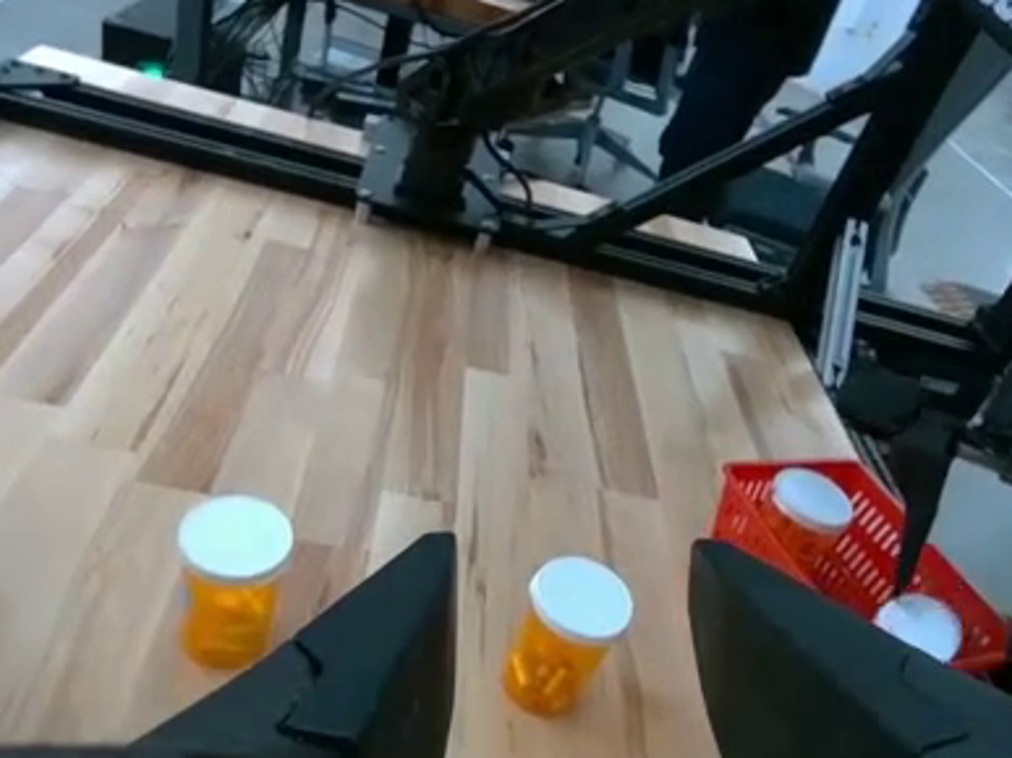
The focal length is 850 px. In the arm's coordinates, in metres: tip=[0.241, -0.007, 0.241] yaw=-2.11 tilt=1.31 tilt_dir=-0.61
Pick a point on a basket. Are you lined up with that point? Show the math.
Basket: pixel (749, 521)
Going straight down, the gripper lands: below the picture
Offset right in the picture ≈ 0.183 m
Offset up in the picture ≈ 0.290 m
Picture right, in the arm's axes = (cos(yaw), sin(yaw)) = (cos(-2.11), sin(-2.11)) = (-0.513, -0.858)
Picture up, in the arm's axes = (-sin(yaw), cos(yaw)) = (0.858, -0.513)
Move = offset right · picture right + offset up · picture up = 0.183 · (-0.513, -0.858) + 0.290 · (0.858, -0.513) = (0.155, -0.306) m
Target = tip + move = (0.241, -0.007) + (0.155, -0.306) = (0.396, -0.313) m
Distance to move = √(0.155² + (-0.306)²) = 0.343 m
Lined up (within 0.02 m)? 0.343 ≥ 0.02, so no
